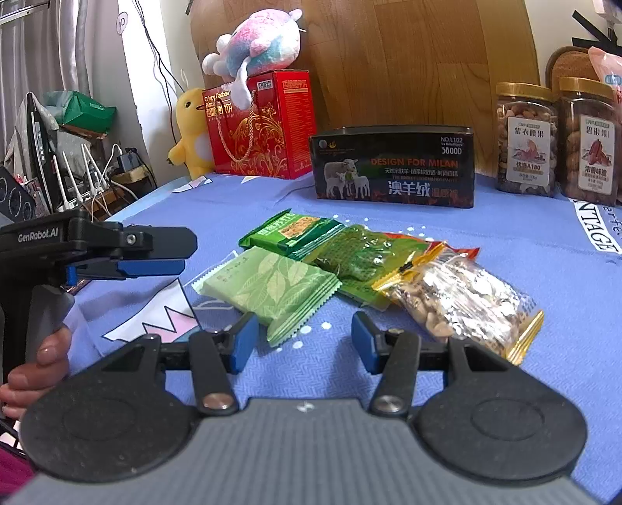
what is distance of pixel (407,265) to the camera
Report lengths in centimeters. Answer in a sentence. The z-distance from the camera to pixel (407,265) is 17.4 centimeters.
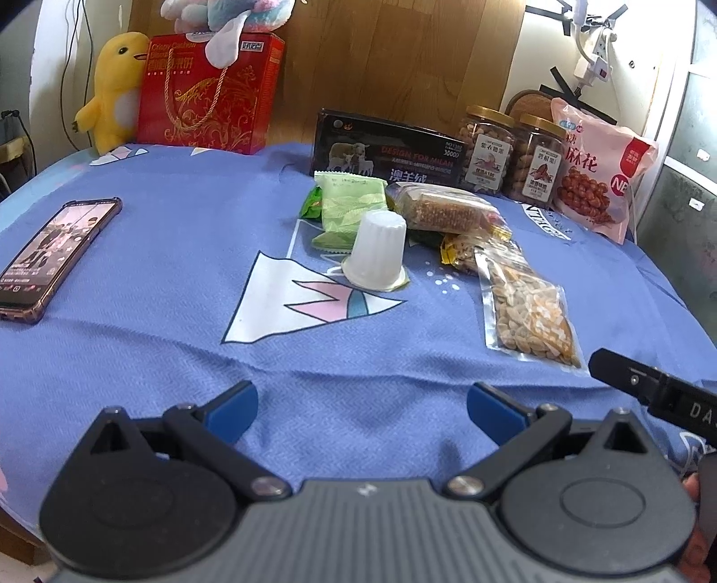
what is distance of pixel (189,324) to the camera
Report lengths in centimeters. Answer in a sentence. The z-distance from the camera to pixel (189,324) is 16.2 centimeters.
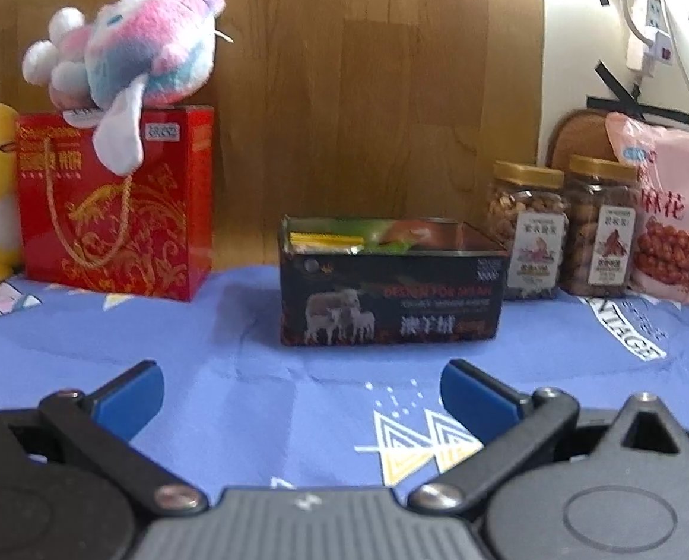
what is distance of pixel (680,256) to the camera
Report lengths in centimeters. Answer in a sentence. The z-distance from the camera to pixel (680,256) is 44.7 centimeters.
